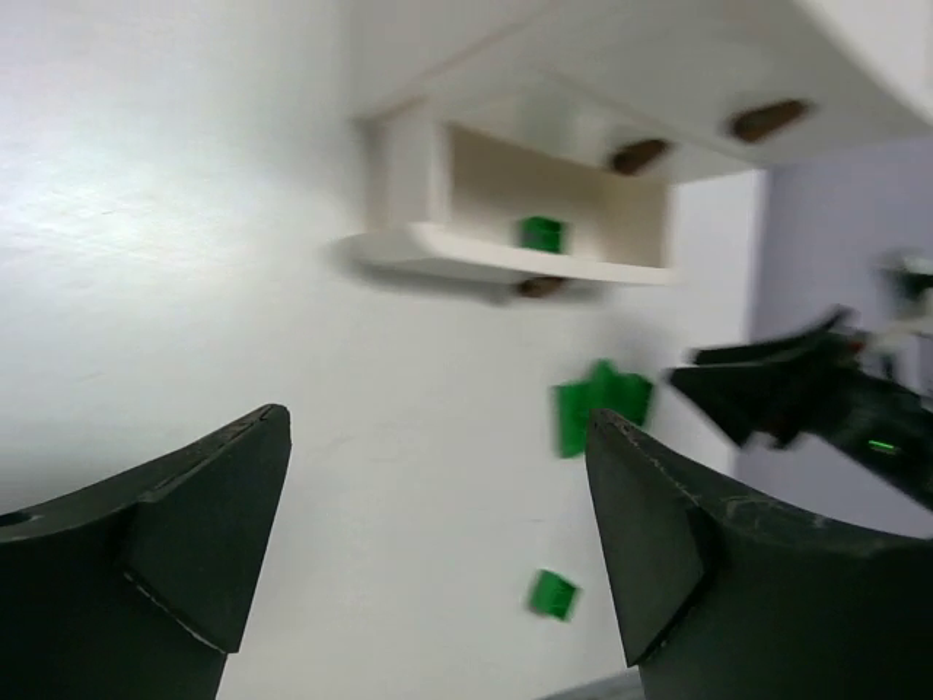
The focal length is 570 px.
Right or left: which way to slide the gripper toward the dark green lego at (540, 232)? Tell me briefly.
Answer: Going by the photo, right.
Robot self-check: advance 11 cm in gripper direction; still short of the dark green lego at (540, 232)? Write 1 for yes and 0 for no.
Answer: 1
